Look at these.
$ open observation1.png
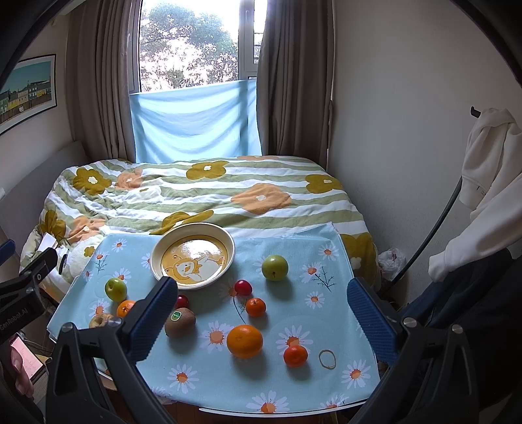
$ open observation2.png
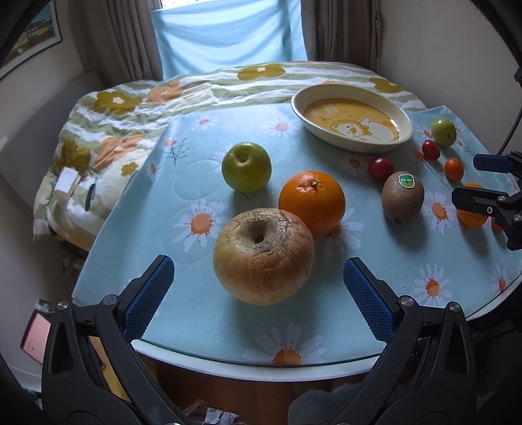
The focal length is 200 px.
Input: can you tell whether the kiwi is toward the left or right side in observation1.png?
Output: left
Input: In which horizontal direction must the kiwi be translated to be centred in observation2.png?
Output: left
